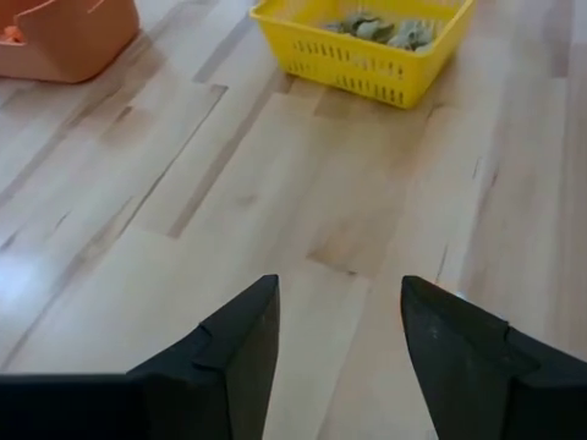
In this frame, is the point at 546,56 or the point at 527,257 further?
the point at 546,56

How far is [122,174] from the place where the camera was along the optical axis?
12.39 inches

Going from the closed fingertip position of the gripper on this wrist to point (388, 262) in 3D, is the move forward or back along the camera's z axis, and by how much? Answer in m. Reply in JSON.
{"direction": "forward", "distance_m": 0.122}

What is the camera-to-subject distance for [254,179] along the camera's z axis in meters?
0.29

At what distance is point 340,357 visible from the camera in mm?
205

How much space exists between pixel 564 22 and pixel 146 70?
38.1 centimetres

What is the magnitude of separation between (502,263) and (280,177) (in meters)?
0.15

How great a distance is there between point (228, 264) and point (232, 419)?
18.9cm

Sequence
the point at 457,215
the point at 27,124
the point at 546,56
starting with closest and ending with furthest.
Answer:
the point at 457,215, the point at 546,56, the point at 27,124

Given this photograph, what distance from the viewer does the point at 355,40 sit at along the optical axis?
0.878ft

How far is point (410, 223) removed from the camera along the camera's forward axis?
243 mm

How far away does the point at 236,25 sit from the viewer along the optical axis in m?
0.41

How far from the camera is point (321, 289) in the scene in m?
0.23

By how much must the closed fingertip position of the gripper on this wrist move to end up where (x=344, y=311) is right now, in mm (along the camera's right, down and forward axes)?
(15, 30, 109)

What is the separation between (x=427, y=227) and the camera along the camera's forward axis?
0.784ft

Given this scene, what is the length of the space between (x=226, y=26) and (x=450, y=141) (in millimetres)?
272

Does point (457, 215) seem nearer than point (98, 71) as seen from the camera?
Yes

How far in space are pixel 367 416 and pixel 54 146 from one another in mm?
335

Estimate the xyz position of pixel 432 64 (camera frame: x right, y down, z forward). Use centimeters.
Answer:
(9.6, -10.7, 27.0)

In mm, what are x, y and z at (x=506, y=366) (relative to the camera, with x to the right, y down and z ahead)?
(33, 23, 60)

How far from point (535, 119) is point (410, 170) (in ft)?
0.32

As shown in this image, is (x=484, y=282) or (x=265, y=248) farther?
(x=265, y=248)

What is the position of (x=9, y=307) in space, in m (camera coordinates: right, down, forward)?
(-0.185, 0.057, 0.261)

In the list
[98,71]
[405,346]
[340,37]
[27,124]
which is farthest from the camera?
[98,71]

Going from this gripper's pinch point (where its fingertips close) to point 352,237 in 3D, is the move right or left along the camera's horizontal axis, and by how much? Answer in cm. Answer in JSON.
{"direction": "right", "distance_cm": 2.3}

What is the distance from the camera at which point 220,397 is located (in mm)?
57

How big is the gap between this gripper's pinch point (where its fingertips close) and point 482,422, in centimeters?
4.9
